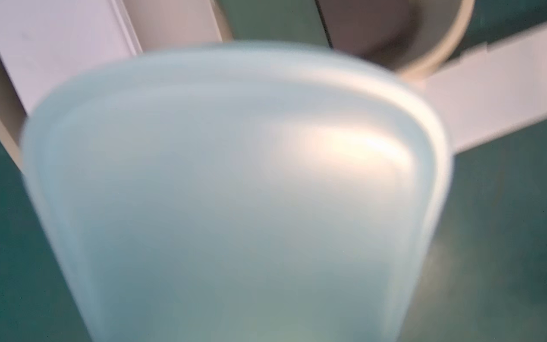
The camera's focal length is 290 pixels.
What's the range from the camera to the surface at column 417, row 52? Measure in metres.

roughly 0.220 m

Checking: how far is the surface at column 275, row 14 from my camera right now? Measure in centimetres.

roughly 22.1 cm

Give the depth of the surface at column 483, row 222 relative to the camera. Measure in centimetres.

roughly 30.2 cm

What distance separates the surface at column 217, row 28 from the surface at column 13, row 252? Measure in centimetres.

roughly 27.4 cm

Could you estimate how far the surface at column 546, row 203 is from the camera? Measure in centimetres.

roughly 30.3 cm

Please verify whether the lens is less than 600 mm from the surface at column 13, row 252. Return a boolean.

true

